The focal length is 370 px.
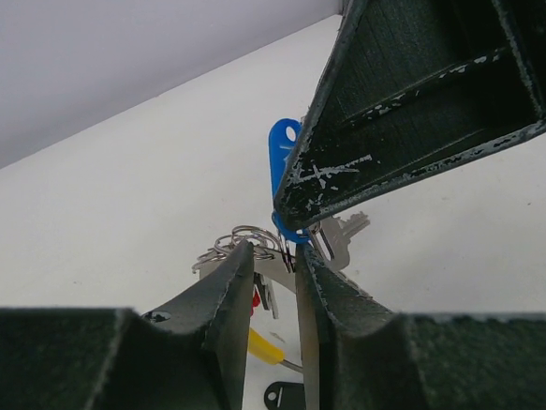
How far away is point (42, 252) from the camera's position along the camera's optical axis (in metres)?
0.41

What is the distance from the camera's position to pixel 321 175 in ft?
0.39

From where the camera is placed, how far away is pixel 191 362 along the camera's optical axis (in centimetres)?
5.2

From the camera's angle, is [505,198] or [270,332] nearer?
[270,332]

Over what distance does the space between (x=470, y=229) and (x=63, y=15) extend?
581 millimetres

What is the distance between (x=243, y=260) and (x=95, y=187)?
16.46 inches

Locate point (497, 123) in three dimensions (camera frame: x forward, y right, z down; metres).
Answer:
(0.106, 0.066, -0.024)

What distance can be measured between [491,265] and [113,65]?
58.1cm

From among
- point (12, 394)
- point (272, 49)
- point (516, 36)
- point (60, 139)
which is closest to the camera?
point (12, 394)

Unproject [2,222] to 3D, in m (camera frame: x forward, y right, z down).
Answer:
(0.453, -0.336, 0.022)

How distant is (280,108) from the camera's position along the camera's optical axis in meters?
0.53

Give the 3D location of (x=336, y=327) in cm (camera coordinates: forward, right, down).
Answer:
(6.3, 1.1, 2.1)

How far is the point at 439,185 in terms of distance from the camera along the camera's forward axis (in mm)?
381

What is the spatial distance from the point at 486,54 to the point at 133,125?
1.769 feet

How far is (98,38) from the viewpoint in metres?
0.55

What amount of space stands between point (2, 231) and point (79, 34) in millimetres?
296

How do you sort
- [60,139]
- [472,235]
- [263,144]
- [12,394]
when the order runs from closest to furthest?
[12,394] < [472,235] < [263,144] < [60,139]

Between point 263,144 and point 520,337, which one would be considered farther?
point 263,144

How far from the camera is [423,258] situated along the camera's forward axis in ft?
1.07

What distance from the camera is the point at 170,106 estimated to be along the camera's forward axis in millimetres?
578

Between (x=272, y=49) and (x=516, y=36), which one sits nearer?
(x=516, y=36)

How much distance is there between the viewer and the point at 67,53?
532 mm

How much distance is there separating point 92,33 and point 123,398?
0.62 meters
